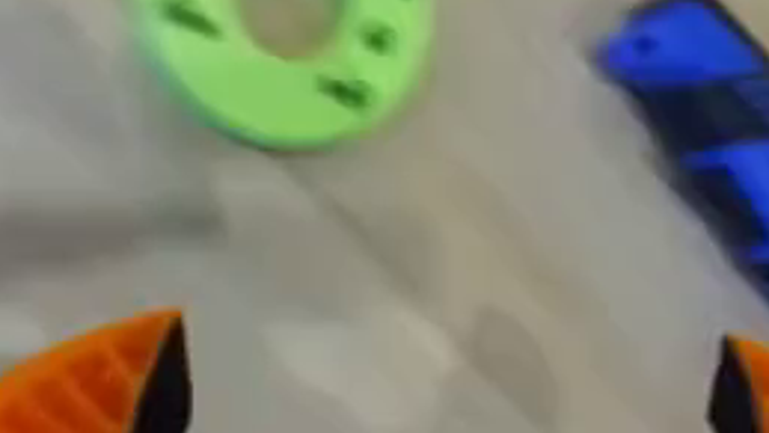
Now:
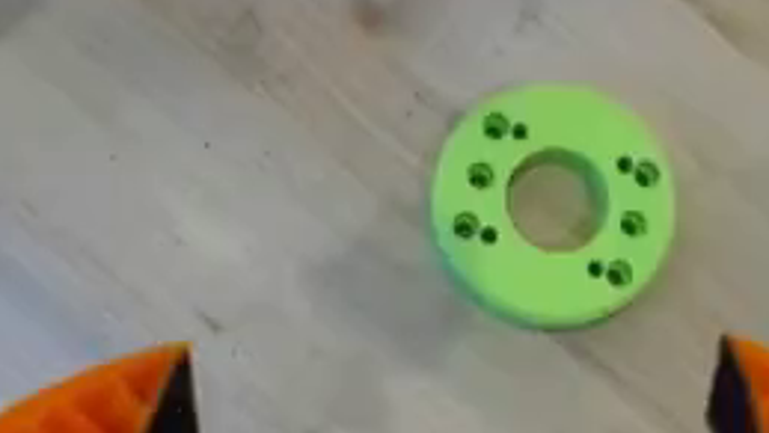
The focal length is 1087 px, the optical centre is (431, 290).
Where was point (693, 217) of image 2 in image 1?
[445, 38]
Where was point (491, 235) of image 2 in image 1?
[212, 28]
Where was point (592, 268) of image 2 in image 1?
[329, 85]
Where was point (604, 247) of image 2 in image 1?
[344, 61]
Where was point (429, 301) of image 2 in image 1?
[118, 95]
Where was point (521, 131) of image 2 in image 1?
out of view
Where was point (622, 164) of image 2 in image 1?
out of view
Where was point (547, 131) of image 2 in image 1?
out of view
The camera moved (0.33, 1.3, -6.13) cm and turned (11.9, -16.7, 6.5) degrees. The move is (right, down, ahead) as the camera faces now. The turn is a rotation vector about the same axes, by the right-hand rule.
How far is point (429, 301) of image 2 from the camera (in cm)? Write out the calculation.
Same point in image 1: (118, 95)
Lens distortion: small
With the camera's turn undone = (118, 95) rotated by (-11.9, 16.7, -6.5) degrees = (439, 344)
Disparity in y = 344 - 301 = 43 px
Pixels from centre = 344 - 290 = 54 px
Depth = (focal length * move down - pixels from centre * move ahead) / disparity = (1087 * 1.3 - 54 * (-6.13)) / 43 = (1413.1 - (-331.02)) / 43 = 1744.12 / 43 = 40.6 cm
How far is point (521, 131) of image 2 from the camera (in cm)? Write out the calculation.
Same point in image 1: out of view, so can't triangulate
Estimated depth: about 39.7 cm
